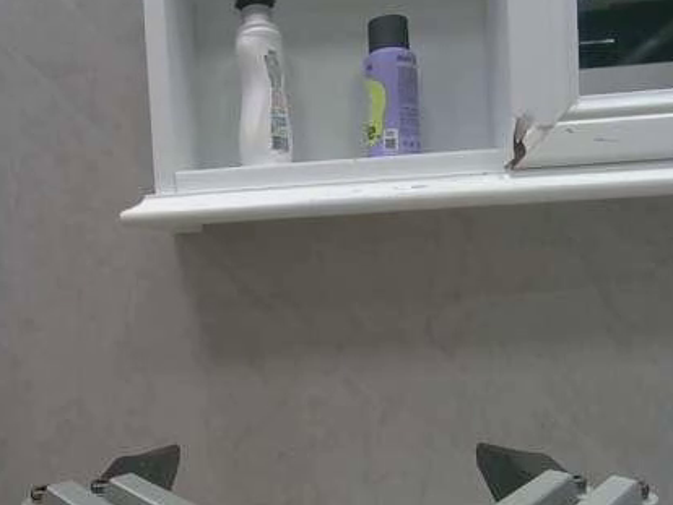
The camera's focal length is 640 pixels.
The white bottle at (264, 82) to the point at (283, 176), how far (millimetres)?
The distance is about 63 millimetres.
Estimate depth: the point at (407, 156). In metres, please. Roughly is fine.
It's roughly 0.39 metres from the lens.
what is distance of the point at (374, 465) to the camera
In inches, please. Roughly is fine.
It's 18 inches away.
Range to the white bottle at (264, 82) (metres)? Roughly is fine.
Depth: 0.40 metres.
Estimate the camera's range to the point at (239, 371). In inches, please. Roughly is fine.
18 inches.
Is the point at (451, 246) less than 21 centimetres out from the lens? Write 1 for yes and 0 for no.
0
